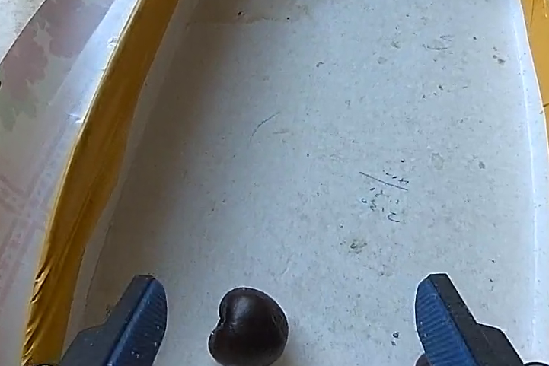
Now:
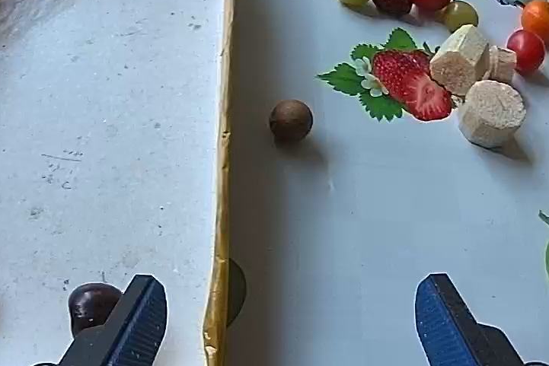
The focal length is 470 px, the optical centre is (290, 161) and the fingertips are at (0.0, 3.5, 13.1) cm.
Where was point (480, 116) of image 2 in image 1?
out of view
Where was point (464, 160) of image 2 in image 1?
out of view
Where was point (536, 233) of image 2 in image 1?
out of view
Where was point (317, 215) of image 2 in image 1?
out of view
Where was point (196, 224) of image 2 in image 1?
[522, 283]
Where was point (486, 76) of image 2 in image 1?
out of view
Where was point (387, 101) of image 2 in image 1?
out of view
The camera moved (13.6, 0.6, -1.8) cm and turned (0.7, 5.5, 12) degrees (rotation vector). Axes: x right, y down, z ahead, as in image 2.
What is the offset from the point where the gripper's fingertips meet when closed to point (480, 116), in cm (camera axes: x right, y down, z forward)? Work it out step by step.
Same point in image 1: out of view, so can't triangulate
Estimated depth ≈ 24.6 cm
Right of the camera ≈ 10.6 cm
Down from the camera ≈ -2.5 cm
From the fingertips = (right, down, depth) - fingertips = (10.6, -2.5, 24.6) - (0.0, 3.5, 13.1) = (10.6, -6.0, 11.5) cm
Is that point where the fingertips would close? no
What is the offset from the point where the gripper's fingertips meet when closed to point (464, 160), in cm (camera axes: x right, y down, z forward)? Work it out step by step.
Same point in image 1: out of view, so can't triangulate
Estimated depth ≈ 25.9 cm
Right of the camera ≈ 10.1 cm
Down from the camera ≈ -0.1 cm
From the fingertips = (right, down, depth) - fingertips = (10.1, -0.1, 25.9) - (0.0, 3.5, 13.1) = (10.1, -3.6, 12.8) cm
Is that point where the fingertips would close? no
